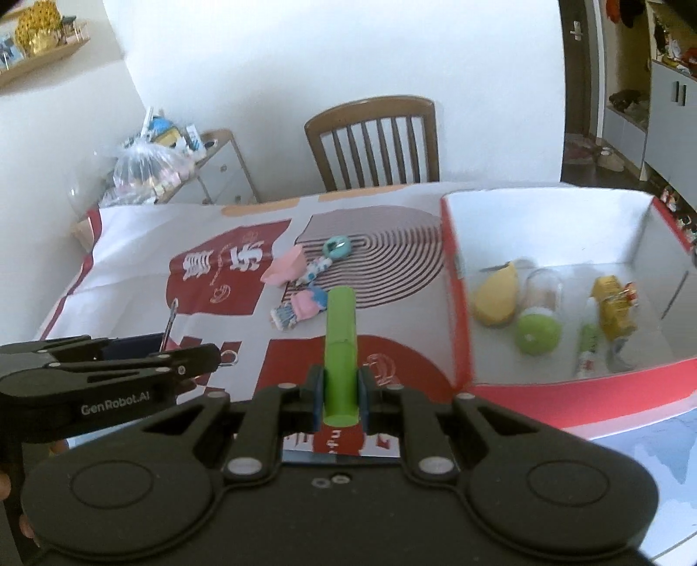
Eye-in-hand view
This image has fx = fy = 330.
1. In a nearest-first ordering of the green tube and the green lid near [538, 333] by distance from the camera, would placing the green lid first be correct or wrong?
[a] correct [b] wrong
[b]
2. If the photo were cut along a vertical line running between the green tube and the green lid, which piece would hold the green tube, the right or left one?
[a] right [b] left
[b]
3. For a person facing the camera, which one is on their left, the green lid or the green tube?
[a] the green tube [b] the green lid
[b]
4. Suppose a depth sensor's output is colored so far things are bright and near things are dark. Which of the green lid or the green tube shows up brighter?
[a] the green lid [b] the green tube
[a]
